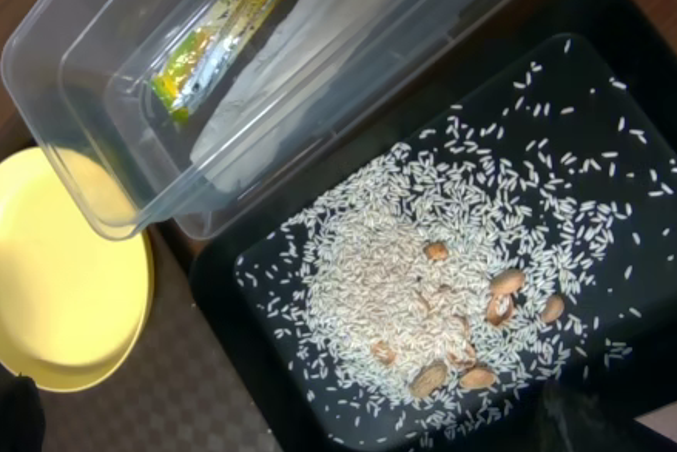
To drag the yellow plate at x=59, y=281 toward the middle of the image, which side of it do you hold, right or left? Right.
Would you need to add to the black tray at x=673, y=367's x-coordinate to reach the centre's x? No.
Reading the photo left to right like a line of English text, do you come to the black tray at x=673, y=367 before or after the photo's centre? After.
